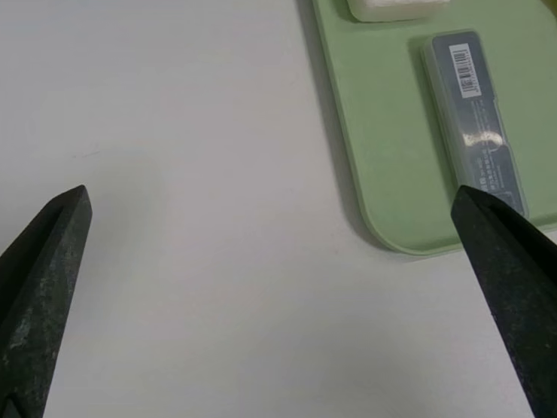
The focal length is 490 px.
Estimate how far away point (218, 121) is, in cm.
29.3
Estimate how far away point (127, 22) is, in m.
0.294
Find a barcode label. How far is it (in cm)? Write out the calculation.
Location: (461, 56)
Endpoints: (458, 44), (472, 97)
Size in the image = sqrt((472 - 458)**2 + (97 - 44)**2) = 55 px
Actual size ~ 3.5 cm
Distance = focal length * actual size / size in the image = 490 * 3.5 / 55 = 31.2 cm
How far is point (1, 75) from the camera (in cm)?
28.0
